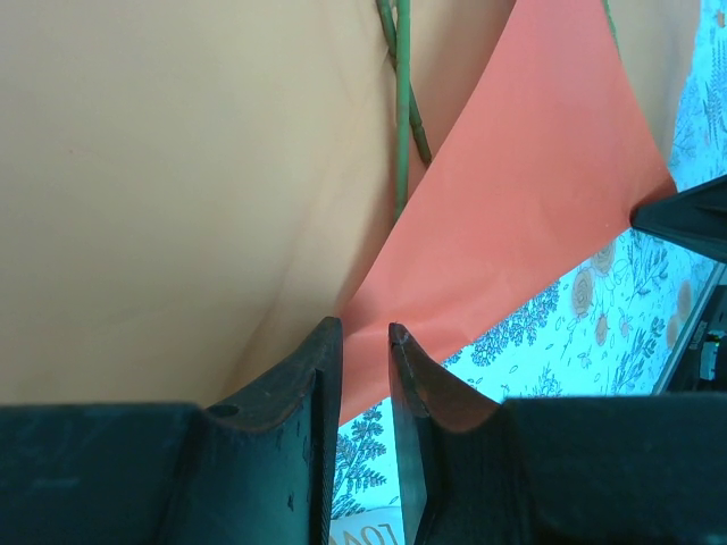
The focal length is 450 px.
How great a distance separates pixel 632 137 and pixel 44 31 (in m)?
0.312

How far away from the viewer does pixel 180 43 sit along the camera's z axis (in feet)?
0.390

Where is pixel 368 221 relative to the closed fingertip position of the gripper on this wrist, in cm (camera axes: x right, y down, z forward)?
(0.2, -3.7, 1.3)

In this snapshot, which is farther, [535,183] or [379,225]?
[535,183]

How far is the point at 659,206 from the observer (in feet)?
0.981

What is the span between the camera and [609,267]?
0.295m

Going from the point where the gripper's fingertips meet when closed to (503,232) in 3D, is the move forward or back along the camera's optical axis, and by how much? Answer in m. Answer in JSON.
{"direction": "forward", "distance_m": 0.055}

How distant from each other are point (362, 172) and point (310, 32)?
48mm

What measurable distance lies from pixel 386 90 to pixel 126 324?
119mm

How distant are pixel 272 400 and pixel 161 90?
8.8cm

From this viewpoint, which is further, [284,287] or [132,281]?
[284,287]

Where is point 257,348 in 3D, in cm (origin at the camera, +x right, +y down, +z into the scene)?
(-3.1, 2.3, 13.6)

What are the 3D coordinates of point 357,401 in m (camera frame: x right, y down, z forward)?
(-0.001, 0.046, 0.159)

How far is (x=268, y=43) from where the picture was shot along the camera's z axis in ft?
0.443

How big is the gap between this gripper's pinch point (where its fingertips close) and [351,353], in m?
0.013

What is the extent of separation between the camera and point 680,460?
31mm

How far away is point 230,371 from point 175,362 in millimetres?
16

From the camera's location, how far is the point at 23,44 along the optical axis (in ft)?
0.322

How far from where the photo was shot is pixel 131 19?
0.365ft

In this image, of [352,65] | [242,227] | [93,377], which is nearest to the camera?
[93,377]

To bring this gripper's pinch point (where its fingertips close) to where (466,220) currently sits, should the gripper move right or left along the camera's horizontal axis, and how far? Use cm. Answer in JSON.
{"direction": "right", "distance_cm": 4.3}

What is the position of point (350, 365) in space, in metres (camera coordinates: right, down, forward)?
(-0.003, 0.032, 0.157)

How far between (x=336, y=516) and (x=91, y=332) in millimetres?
105

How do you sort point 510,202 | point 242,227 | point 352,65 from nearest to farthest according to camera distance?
point 242,227, point 352,65, point 510,202

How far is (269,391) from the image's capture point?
0.285 ft

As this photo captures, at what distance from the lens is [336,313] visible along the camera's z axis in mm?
155

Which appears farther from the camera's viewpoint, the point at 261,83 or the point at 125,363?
the point at 261,83
